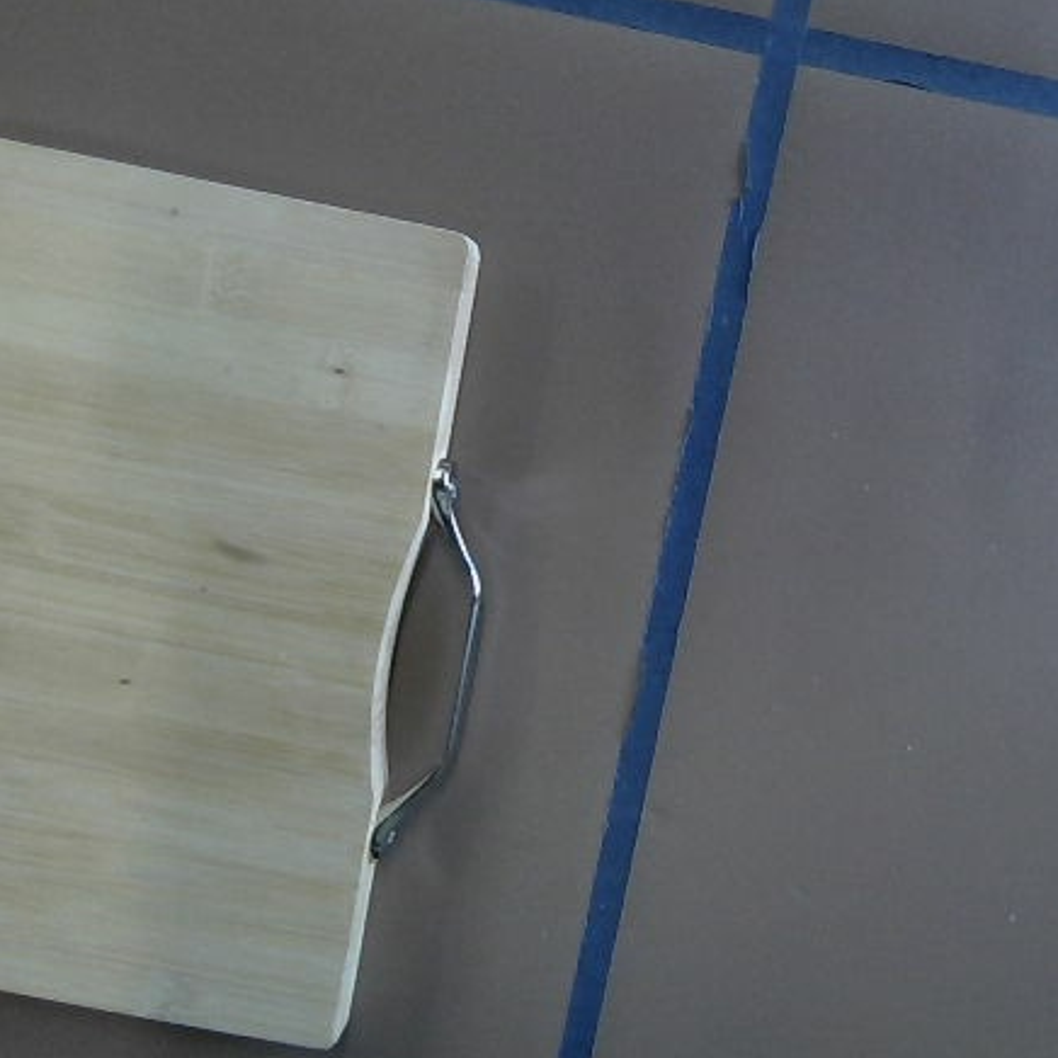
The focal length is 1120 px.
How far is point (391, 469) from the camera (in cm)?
31.6
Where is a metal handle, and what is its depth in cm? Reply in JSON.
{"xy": [442, 488], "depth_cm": 32.4}
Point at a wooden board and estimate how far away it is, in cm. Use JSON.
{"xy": [190, 379], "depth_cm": 31.2}
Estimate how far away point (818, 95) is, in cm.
32.0
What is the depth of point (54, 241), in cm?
30.9
